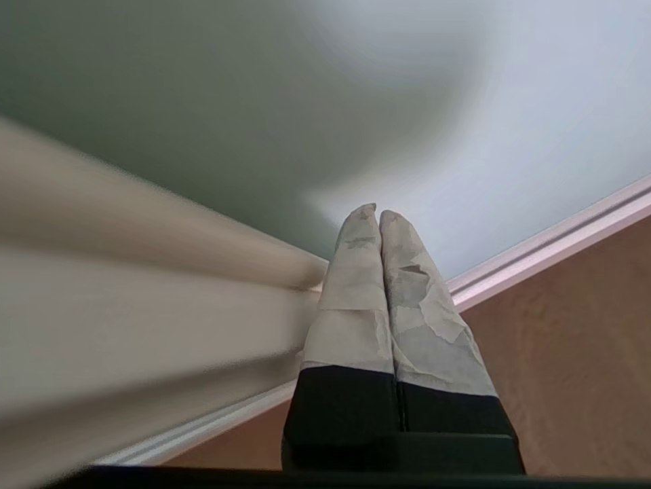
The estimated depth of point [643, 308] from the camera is 71 centimetres.
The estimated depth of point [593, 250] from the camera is 74 centimetres.
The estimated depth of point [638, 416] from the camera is 69 centimetres.
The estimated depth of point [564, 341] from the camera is 73 centimetres.
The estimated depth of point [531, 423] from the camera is 72 centimetres.
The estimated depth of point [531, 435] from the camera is 71 centimetres.
